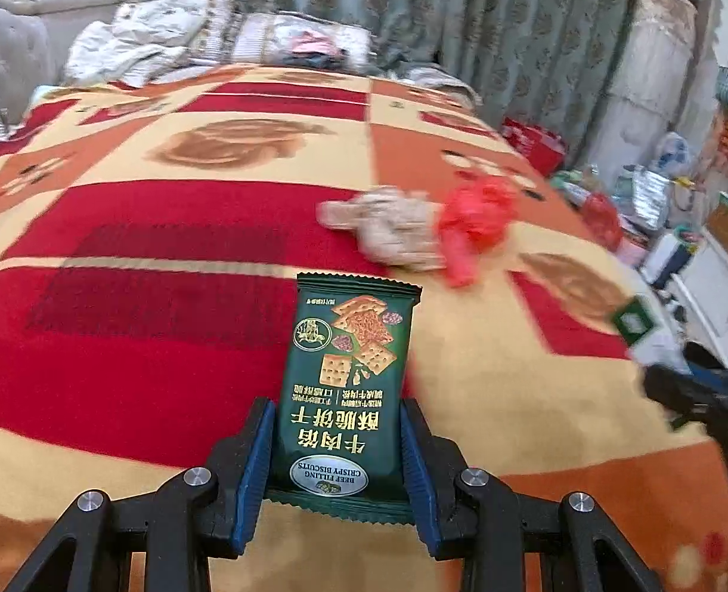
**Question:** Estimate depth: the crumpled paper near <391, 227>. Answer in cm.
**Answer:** 24.3 cm

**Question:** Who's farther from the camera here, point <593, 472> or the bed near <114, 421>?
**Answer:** Point <593, 472>

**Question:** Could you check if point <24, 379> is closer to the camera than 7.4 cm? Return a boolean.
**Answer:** False

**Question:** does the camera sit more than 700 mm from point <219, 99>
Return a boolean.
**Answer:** False

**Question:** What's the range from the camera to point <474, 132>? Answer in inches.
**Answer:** 25.2 in

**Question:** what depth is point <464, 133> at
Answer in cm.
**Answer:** 61.1 cm

